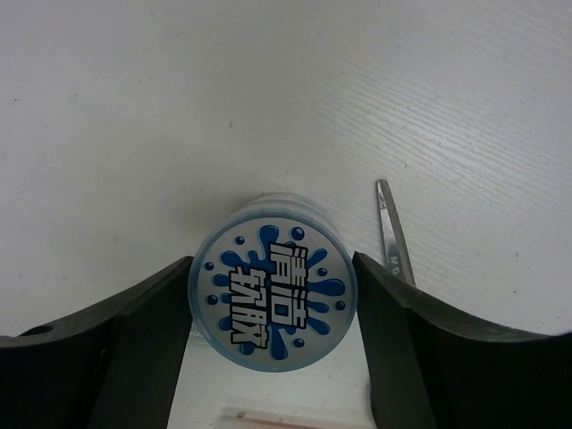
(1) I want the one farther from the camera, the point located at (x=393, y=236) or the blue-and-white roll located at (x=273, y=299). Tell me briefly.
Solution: The point located at (x=393, y=236).
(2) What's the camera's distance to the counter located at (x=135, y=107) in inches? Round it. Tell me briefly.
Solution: Around 7 in.
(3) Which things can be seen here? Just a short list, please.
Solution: round labelled object, two black gripper fingers, thin metal item, pinkish stick-like item, pale surface
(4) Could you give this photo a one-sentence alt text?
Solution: A round object with a decorated end sits between two black gripper fingers above a pale surface.
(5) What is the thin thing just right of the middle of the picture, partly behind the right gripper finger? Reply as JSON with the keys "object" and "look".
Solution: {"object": "thin metal tool", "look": "slim, silvery and narrowing towards its upper end"}
